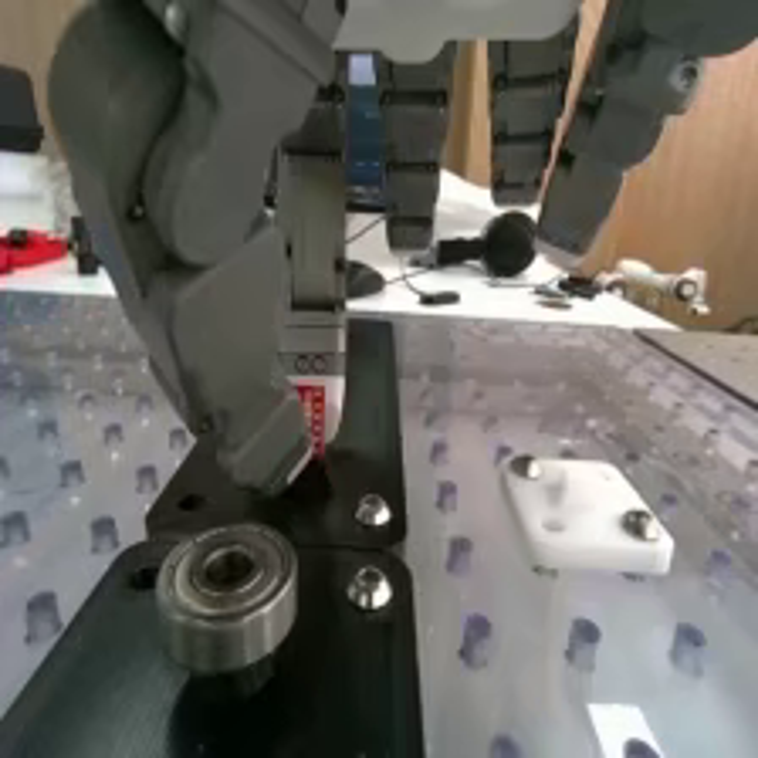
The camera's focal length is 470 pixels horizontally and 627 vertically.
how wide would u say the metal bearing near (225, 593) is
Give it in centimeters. roughly 2.3 cm
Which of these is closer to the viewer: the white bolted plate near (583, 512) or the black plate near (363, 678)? the black plate
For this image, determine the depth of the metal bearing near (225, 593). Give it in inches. roughly 3.0 in
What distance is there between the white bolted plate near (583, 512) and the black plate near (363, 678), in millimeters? roughly 80 mm
